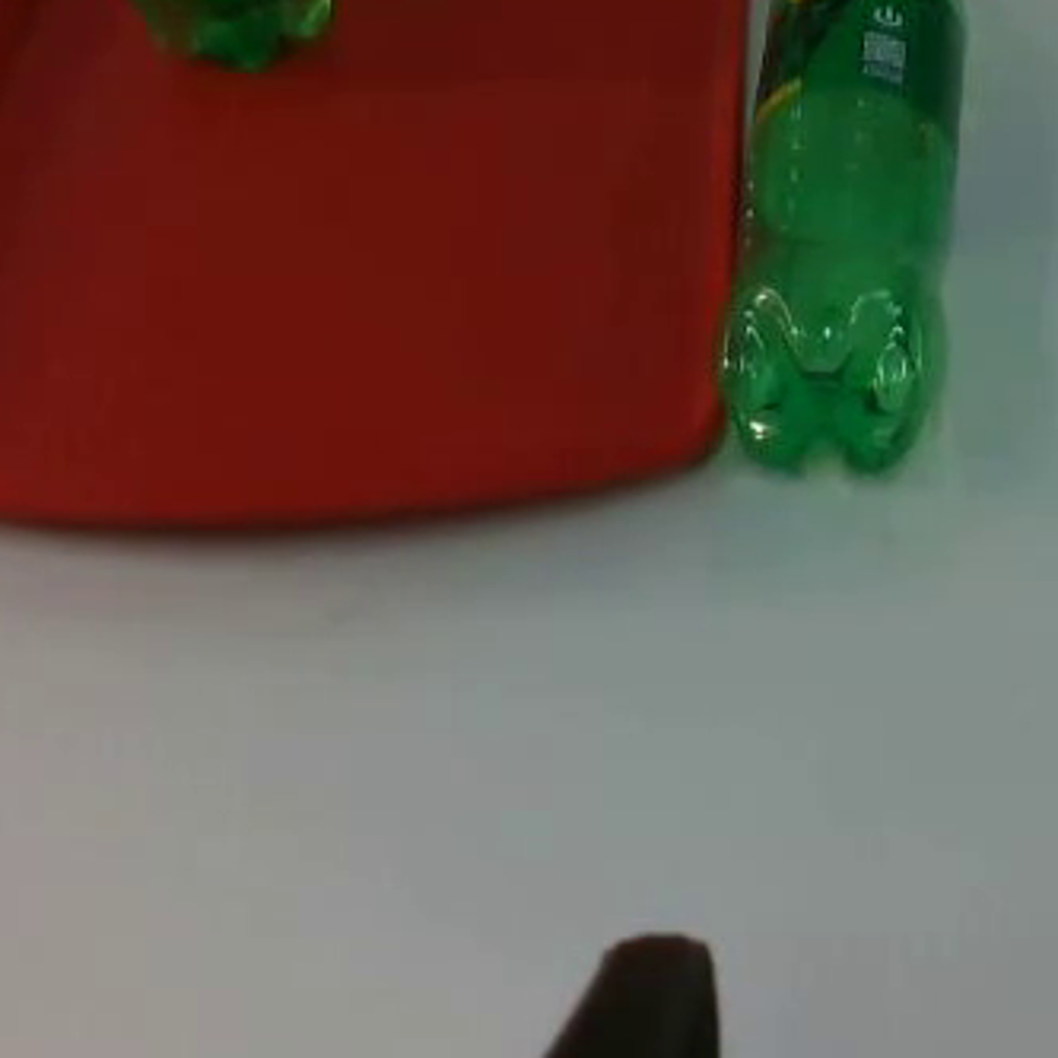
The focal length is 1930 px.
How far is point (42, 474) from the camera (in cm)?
51.3
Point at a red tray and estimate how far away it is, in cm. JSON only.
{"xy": [408, 271], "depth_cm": 57.6}
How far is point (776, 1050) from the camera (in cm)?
41.2
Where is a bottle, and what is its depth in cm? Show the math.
Location: (830, 344)
Endpoints: (751, 152), (954, 175)
Apparent span = √((954 - 751)² + (175 - 152)²) = 204 px
Actual span ≈ 5.6 cm
Depth = focal length · actual span / apparent span = 1930 · 5.6 / 204 = 53.0 cm
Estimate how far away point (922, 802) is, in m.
0.450
